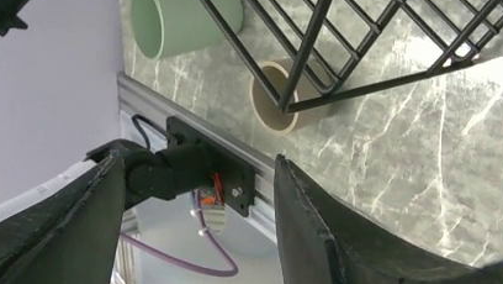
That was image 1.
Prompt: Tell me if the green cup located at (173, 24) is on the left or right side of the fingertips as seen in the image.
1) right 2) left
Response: 2

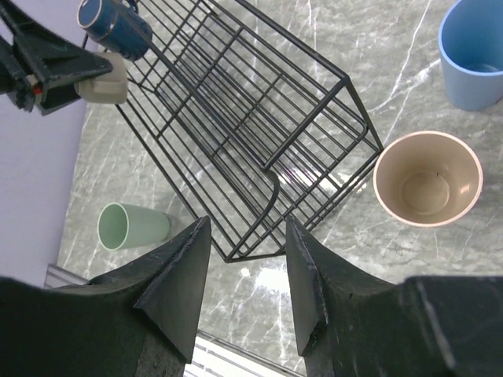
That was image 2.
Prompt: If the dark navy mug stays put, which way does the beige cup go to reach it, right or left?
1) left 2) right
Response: 1

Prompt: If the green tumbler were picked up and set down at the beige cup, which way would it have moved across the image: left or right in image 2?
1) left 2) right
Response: 2

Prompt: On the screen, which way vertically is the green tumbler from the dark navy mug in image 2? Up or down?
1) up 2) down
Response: 2

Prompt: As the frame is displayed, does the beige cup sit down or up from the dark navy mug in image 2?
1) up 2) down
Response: 2

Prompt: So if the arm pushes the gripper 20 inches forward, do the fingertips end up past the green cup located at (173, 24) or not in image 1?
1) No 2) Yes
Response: 2

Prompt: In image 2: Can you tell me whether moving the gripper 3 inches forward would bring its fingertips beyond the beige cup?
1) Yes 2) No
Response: 2

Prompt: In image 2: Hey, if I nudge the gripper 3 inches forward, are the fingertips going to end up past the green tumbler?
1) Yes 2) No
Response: 2

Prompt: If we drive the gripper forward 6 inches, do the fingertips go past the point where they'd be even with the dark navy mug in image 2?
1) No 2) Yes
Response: 1

